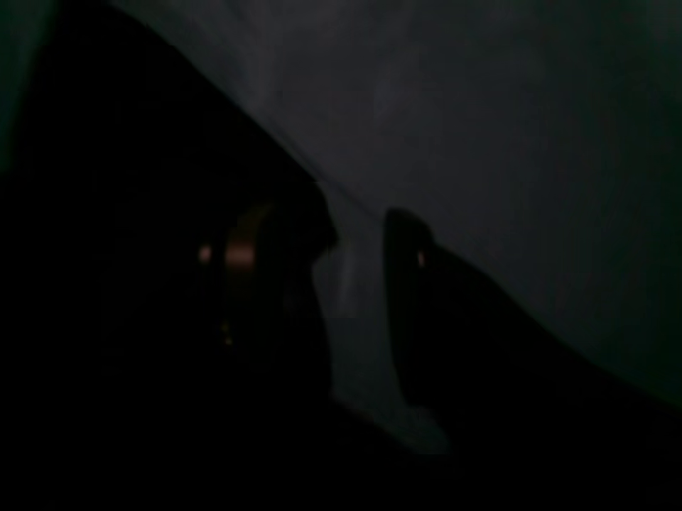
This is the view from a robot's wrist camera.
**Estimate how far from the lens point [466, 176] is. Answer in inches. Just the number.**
4.1

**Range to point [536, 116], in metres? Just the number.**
0.099

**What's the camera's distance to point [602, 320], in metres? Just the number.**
0.089

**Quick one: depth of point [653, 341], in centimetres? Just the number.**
8.8

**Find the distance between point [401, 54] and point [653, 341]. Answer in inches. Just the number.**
3.8

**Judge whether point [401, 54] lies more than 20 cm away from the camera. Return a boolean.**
false

